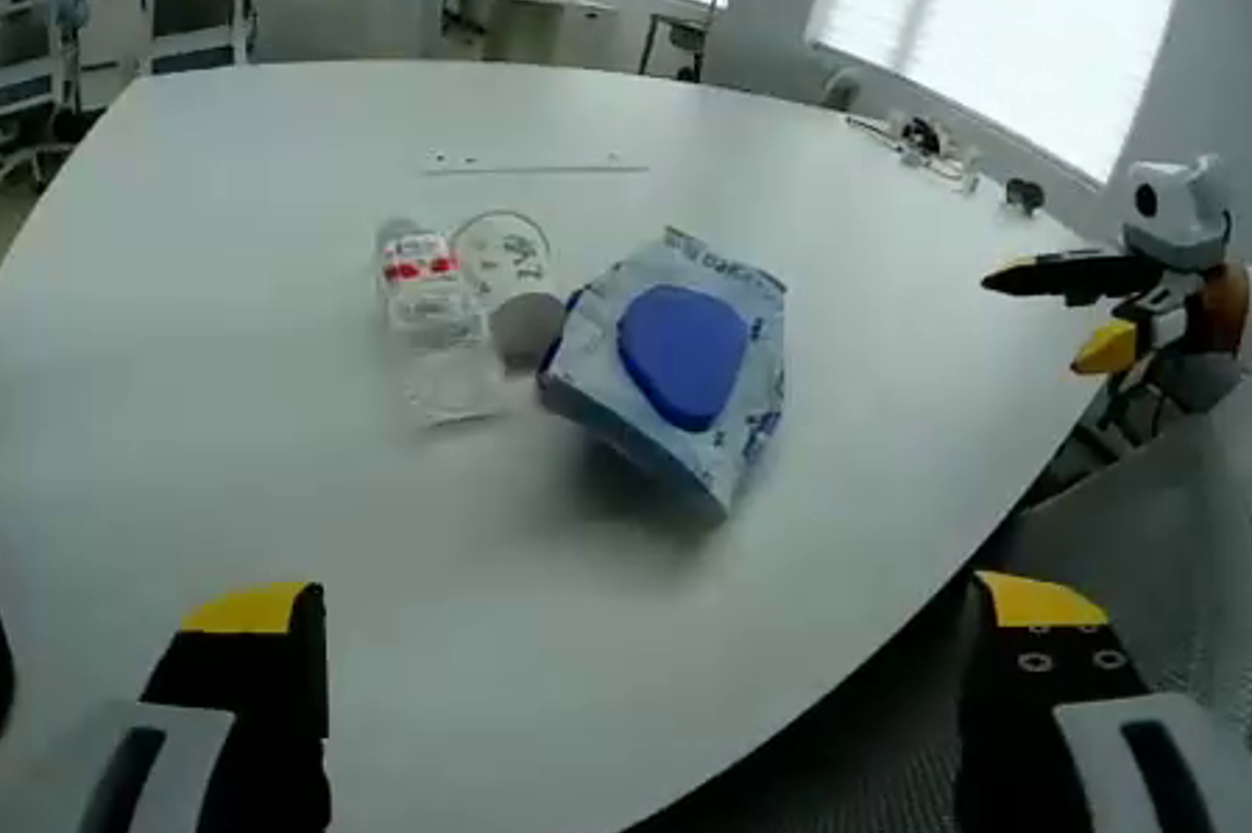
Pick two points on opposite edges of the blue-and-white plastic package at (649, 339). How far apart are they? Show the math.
Real size ≈ 13.7 cm
Endpoints: (575, 297), (779, 413)
Size in pixels = sqrt((779 - 575)^2 + (413 - 297)^2) = 235 px
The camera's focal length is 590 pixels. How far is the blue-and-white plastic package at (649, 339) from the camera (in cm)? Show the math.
Distance from the camera = focal length * real size / size in pixels = 590 * 13.7 / 235 = 34.4 cm
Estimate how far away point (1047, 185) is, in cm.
195.9
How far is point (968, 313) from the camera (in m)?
0.642
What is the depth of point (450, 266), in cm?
33.8
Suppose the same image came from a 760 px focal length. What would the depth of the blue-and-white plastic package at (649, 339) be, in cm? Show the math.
Distance from the camera = focal length * real size / size in pixels = 760 * 13.7 / 235 = 44.3 cm
